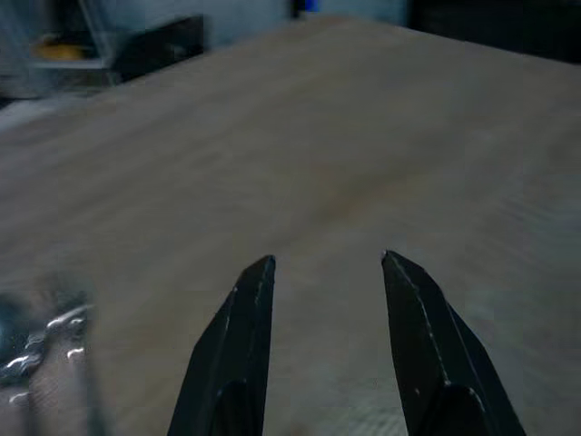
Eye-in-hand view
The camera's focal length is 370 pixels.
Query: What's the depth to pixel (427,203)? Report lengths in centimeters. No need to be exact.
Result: Approximately 31 centimeters.
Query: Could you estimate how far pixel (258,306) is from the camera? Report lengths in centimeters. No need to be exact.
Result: Approximately 8 centimeters.
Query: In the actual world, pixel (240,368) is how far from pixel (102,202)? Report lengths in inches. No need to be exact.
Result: Approximately 13 inches.
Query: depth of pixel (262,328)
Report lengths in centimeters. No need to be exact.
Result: Approximately 8 centimeters.
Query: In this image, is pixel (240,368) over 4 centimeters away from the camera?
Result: Yep.
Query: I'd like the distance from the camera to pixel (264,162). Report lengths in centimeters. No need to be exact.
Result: Approximately 37 centimeters.
